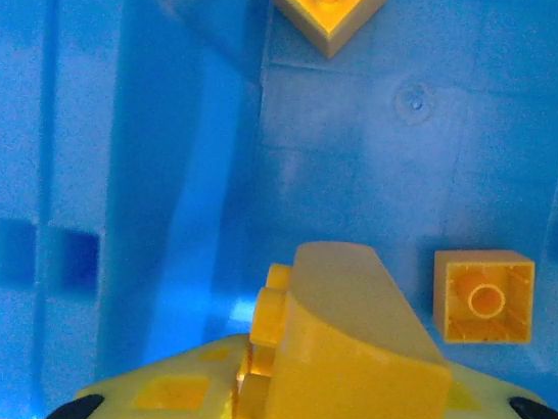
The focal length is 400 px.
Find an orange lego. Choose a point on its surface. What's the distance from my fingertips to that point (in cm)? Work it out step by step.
Where the fingertips would meet: pixel (305, 353), depth ≈ 9.4 cm
Orange lego: pixel (481, 286), depth ≈ 15.2 cm
Forward = object depth - fingertip depth = 15.2 - 9.4 = 5.8 cm
Right of the fingertips ≈ 6.8 cm
Down from the fingertips ≈ -0.4 cm
Total distance = √(forward² + right² + down²) = √(5.8² + 6.8² + (-0.4)²) = 8.9 cm
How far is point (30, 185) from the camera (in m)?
0.064
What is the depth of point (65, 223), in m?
0.065
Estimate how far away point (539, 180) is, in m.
0.162
